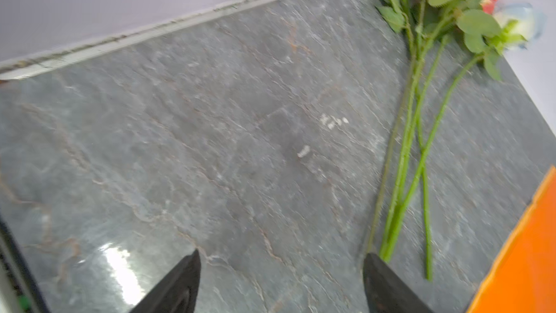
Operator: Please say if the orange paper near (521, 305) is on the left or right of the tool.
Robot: right
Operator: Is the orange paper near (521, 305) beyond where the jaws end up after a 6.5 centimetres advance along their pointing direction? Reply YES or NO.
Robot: YES
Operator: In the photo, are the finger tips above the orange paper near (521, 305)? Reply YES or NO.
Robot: YES
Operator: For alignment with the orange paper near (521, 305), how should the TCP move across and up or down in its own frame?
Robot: right by 32.5 centimetres and down by 21.0 centimetres
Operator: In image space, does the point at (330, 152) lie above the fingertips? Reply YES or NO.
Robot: YES
